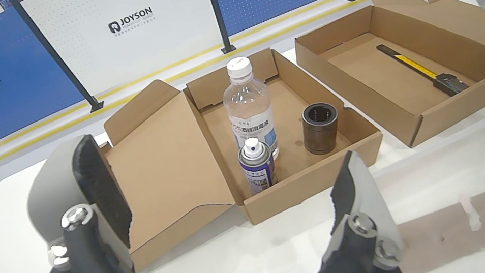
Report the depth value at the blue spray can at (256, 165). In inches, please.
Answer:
12.0in.
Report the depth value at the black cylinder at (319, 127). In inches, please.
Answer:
13.9in.
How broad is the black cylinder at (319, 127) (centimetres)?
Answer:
4.8cm.
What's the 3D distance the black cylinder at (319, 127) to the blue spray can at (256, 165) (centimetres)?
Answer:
11.9cm.
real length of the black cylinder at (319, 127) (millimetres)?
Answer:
83mm.
